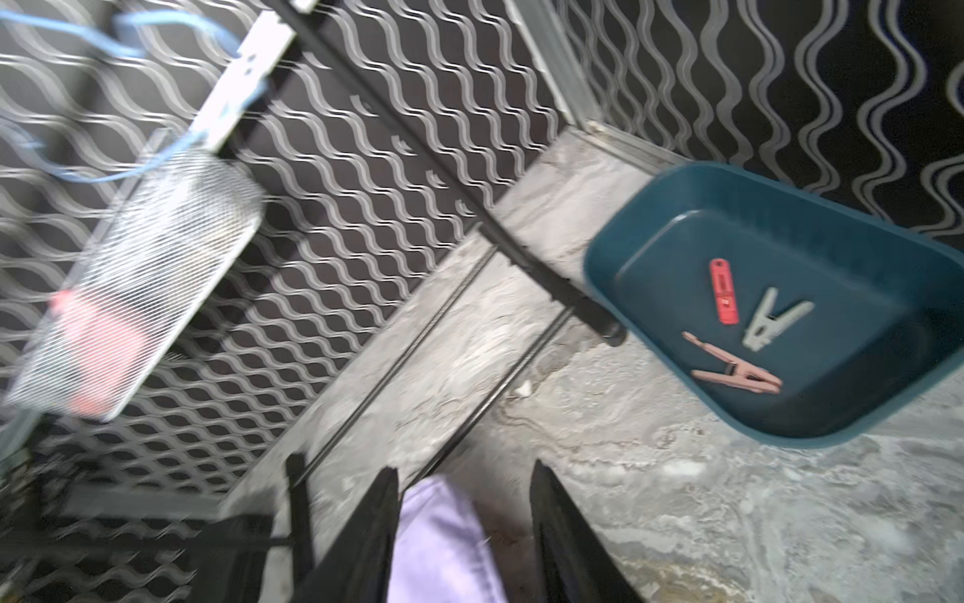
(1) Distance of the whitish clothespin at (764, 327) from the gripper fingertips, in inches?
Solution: 13.1
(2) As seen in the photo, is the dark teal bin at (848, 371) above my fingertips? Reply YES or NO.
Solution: YES
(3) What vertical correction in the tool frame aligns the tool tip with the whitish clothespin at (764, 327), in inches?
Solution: down: 2.7
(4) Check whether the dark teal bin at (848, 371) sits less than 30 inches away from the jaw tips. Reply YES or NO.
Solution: YES
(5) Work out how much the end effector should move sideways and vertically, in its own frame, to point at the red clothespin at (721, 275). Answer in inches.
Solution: right: 9.9, down: 1.8
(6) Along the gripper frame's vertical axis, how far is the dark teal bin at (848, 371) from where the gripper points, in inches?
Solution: down: 3.0
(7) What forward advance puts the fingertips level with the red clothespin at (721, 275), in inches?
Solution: 9.8
